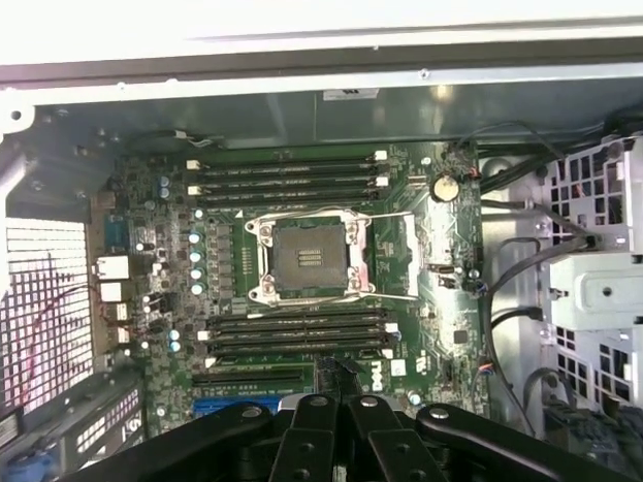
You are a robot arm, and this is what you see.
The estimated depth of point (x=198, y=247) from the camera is 330 mm.
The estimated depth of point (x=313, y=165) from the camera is 331 mm.
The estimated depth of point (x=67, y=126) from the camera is 230 mm.
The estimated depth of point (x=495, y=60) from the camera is 186 mm.
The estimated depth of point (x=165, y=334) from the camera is 329 mm.
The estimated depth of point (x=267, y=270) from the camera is 331 mm.
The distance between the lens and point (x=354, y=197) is 330 mm.
